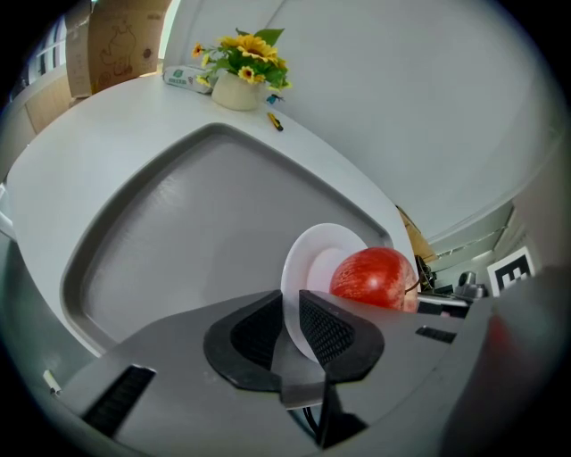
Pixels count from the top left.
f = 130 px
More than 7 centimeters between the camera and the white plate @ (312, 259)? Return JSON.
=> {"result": true}
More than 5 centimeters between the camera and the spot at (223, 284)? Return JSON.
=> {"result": true}
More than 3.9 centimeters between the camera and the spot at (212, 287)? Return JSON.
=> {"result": true}
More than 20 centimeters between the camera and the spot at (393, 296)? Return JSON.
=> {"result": false}
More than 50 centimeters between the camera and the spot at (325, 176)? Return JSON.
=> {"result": false}
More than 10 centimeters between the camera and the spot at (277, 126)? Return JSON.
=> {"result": true}
